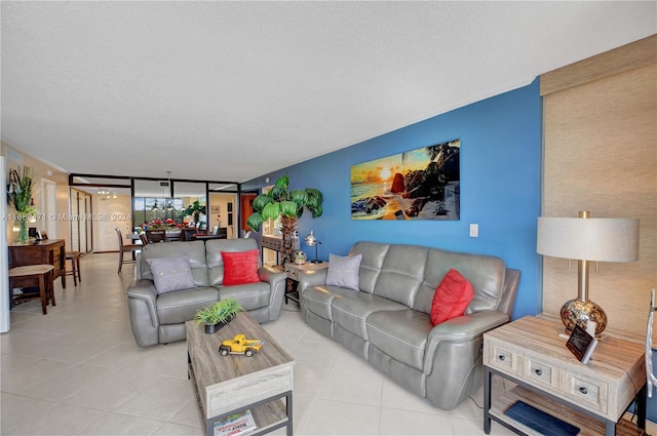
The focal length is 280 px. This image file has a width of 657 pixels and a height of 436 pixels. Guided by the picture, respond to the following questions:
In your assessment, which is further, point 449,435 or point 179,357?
point 179,357

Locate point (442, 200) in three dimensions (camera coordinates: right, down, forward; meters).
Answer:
(1.18, -0.18, 2.91)

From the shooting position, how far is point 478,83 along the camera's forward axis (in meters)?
2.28

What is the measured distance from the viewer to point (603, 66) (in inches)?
73.0

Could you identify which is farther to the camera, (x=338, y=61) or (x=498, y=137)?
(x=498, y=137)

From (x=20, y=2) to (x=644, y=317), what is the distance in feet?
12.6

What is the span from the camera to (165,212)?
8461 mm

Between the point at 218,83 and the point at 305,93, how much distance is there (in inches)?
28.0

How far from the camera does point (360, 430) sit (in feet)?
5.74

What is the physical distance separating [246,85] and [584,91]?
2.49 metres

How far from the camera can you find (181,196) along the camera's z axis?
33.4 feet

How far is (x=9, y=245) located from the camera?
162 inches

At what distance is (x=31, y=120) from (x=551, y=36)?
15.6 feet

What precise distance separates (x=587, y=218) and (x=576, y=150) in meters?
0.70

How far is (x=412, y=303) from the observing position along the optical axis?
8.73 ft

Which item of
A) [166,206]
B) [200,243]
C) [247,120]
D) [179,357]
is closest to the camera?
[179,357]

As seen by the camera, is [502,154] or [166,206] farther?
[166,206]

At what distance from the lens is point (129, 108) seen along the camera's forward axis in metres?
2.74

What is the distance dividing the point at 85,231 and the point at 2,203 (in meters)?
7.36

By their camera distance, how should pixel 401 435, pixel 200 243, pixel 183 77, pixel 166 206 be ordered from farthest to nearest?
pixel 166 206 → pixel 200 243 → pixel 183 77 → pixel 401 435

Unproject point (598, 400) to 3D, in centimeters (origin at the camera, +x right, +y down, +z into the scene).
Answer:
(127, 86, 132)

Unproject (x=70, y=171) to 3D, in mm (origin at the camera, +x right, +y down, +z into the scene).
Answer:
(-6080, -1088, 6633)

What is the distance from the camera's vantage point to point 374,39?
5.49ft
